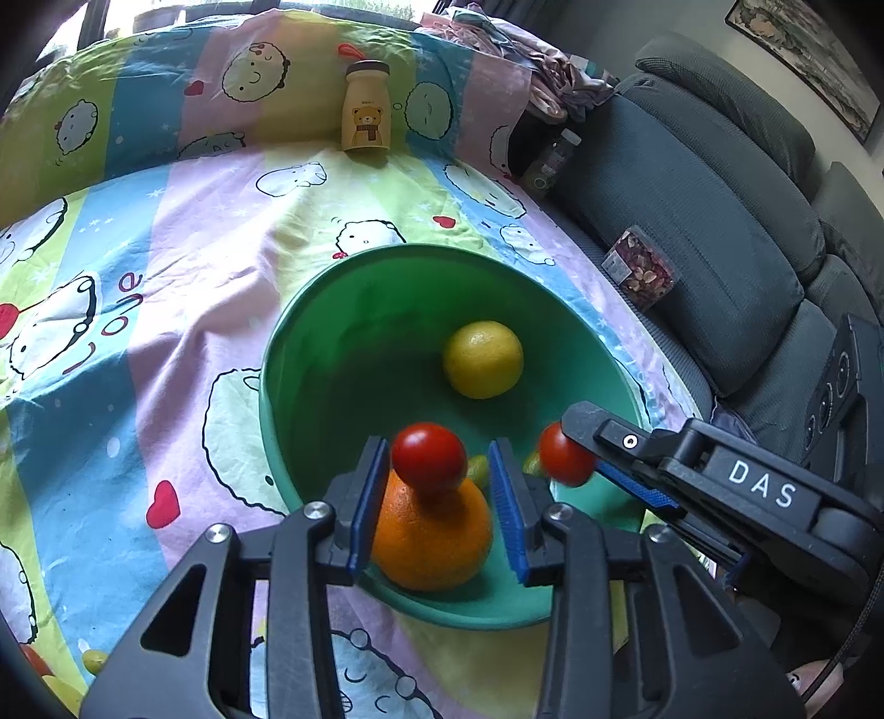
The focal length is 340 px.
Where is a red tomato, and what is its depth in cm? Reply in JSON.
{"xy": [430, 457], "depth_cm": 11.0}
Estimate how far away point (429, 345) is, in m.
0.240
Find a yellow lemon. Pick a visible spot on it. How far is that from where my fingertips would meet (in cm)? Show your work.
Where the fingertips would meet: pixel (442, 450), depth ≈ 13.1 cm
Yellow lemon: pixel (482, 360), depth ≈ 20.7 cm
Forward = object depth - fingertip depth = 20.7 - 13.1 = 7.6 cm
Right of the fingertips ≈ 2.4 cm
Down from the fingertips ≈ -3.6 cm
Distance = √(forward² + right² + down²) = √(7.6² + 2.4² + (-3.6)²) = 8.7 cm
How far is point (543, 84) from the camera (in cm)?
46.0
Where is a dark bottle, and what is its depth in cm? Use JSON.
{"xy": [553, 161], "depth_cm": 54.5}
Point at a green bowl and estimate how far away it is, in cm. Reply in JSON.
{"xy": [288, 343], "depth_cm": 13.2}
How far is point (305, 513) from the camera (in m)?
0.074
